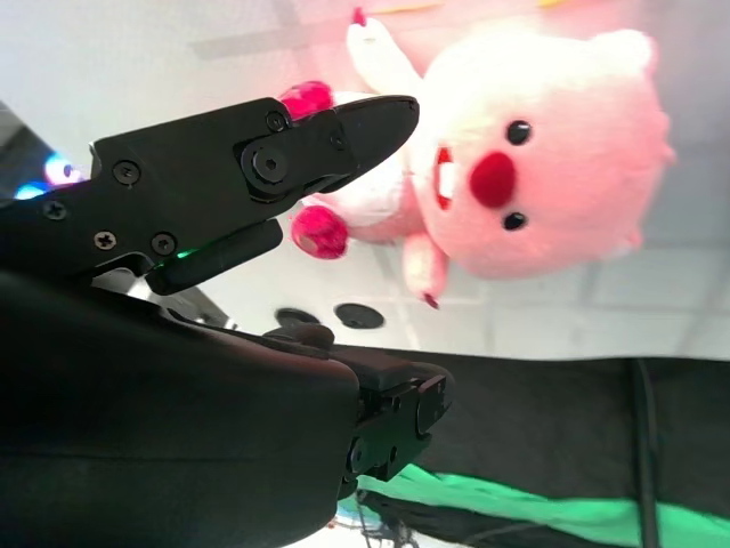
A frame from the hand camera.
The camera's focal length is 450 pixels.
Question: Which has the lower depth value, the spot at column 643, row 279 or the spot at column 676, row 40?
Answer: spot at column 676, row 40

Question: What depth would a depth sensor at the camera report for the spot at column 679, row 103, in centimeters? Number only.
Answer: 24.3

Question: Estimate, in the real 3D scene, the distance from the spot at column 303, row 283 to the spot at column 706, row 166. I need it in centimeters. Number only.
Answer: 36.8

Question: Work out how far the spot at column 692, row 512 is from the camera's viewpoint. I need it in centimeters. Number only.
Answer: 61.6

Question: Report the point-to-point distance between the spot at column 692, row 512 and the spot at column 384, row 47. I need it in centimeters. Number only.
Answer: 73.0

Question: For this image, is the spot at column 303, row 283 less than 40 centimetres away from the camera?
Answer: No.

